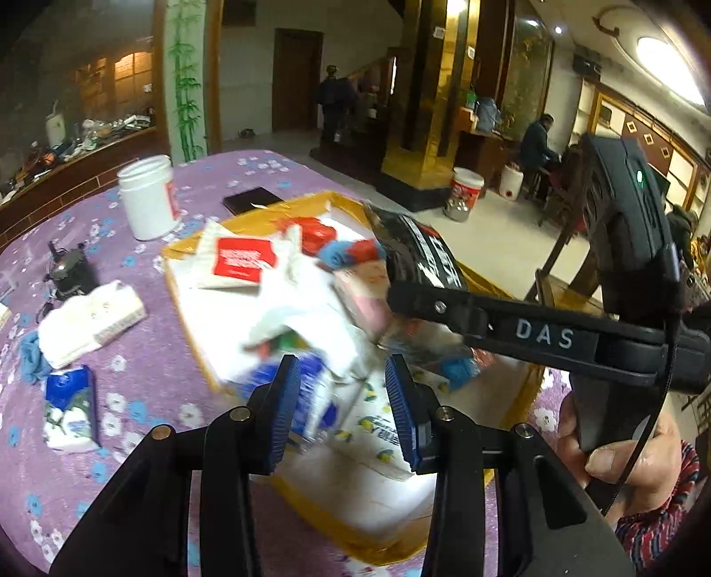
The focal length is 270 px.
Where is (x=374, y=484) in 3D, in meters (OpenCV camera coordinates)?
(0.021, 0.122, 0.142)

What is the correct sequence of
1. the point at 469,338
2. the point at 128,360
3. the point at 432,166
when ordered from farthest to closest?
the point at 432,166 → the point at 128,360 → the point at 469,338

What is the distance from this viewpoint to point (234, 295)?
257mm

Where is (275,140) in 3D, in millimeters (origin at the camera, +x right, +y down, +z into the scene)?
(-1023, -2341, 3709)

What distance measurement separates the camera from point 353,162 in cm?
266.2

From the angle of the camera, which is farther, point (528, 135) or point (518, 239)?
point (528, 135)

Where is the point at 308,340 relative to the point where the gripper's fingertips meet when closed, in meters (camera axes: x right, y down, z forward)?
(-0.021, -0.003, 0.042)

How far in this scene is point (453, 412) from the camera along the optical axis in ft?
0.25

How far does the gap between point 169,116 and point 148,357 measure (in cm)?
129.8

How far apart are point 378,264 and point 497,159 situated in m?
3.13

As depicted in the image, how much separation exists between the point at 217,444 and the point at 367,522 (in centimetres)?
12.6

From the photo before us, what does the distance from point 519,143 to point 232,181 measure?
3.85 metres

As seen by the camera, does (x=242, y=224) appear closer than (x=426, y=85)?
Yes

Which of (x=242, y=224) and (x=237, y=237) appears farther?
(x=242, y=224)

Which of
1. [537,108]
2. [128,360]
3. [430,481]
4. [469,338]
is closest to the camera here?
[469,338]

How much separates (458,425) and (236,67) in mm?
4878

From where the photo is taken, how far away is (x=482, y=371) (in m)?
0.20

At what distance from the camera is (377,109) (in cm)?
304.2

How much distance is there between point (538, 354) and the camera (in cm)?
7.2

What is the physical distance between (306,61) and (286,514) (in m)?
5.44

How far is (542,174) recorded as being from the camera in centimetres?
262.1

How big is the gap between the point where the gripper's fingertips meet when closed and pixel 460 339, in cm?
7.2

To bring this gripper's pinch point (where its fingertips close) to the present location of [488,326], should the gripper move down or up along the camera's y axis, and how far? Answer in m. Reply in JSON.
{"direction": "up", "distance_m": 0.023}

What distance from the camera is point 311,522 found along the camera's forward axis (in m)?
0.09

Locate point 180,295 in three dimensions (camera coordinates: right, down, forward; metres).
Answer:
(-0.167, 0.004, 0.250)

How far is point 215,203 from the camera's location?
415 millimetres

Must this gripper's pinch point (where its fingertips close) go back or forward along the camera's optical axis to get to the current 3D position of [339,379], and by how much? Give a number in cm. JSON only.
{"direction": "forward", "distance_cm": 3.8}
